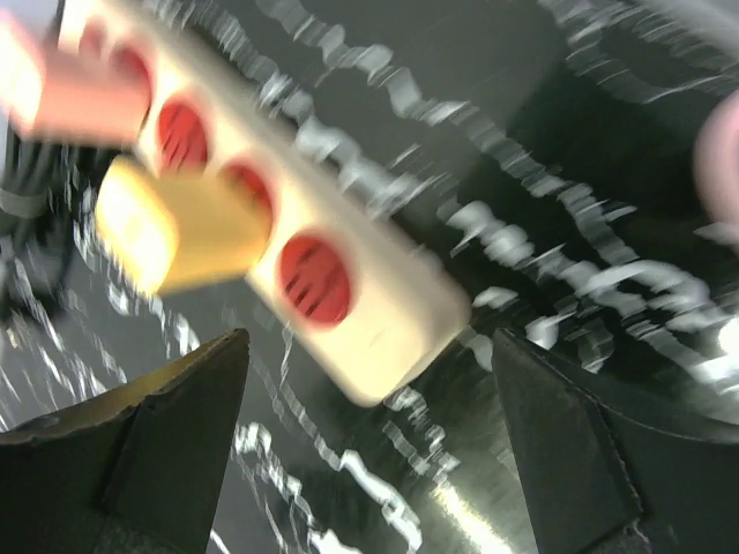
[request] Tapping the yellow-orange block-shaped plug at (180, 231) on its right edge sends it which way, away from the centre or toward the centre of the image?
[reply] away from the centre
[request] Was the camera aimed too far right to have the yellow-orange block-shaped plug centred?
[reply] yes
